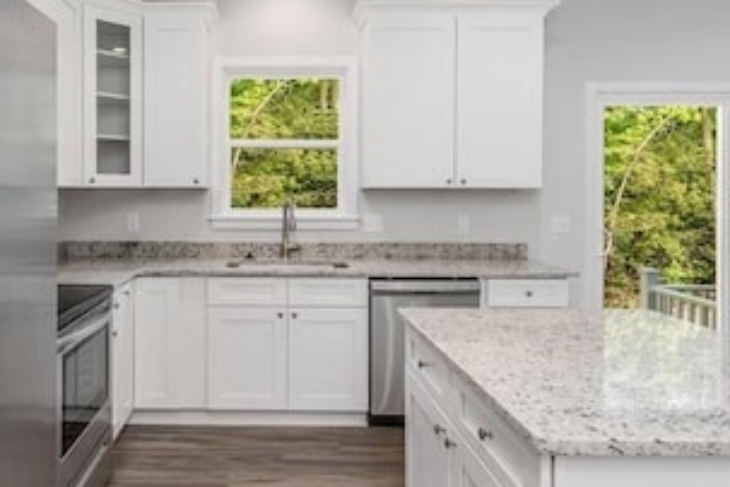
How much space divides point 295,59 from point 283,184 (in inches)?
31.6

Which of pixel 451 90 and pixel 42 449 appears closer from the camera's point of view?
pixel 42 449

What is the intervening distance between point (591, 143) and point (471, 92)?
1.01 meters

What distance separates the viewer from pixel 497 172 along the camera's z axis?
4.48 meters

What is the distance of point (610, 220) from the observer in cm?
507

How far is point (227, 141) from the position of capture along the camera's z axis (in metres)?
4.58

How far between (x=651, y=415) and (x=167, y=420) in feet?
10.1

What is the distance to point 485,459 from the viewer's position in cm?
177

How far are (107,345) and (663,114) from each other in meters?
3.84

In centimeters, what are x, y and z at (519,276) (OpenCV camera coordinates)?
(81, 17, 417)

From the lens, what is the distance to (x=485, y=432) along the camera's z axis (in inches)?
69.2

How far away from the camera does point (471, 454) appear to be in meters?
1.88

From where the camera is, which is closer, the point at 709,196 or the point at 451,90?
the point at 451,90

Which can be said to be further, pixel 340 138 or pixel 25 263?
pixel 340 138

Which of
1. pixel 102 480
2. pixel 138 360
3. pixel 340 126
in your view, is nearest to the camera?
pixel 102 480

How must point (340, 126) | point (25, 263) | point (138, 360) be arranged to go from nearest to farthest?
point (25, 263) < point (138, 360) < point (340, 126)

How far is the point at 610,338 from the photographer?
2.29 m

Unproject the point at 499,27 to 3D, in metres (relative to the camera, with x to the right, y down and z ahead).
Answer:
(0.77, -1.27, 4.36)

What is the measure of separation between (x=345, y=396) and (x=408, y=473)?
1.36 metres

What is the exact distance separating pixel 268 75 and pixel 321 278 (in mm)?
1428

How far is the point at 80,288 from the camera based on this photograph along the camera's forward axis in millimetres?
3022

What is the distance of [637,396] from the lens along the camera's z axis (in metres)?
1.67

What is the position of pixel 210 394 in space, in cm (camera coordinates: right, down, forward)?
(-87, 83, 403)
